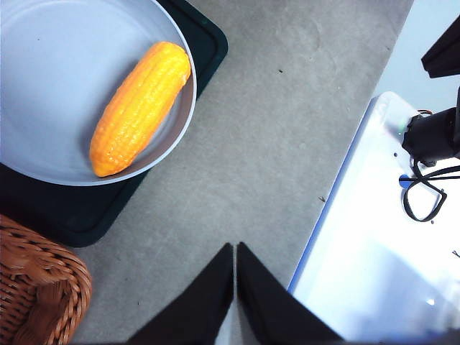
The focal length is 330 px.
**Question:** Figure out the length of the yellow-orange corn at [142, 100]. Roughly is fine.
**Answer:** about 14 cm

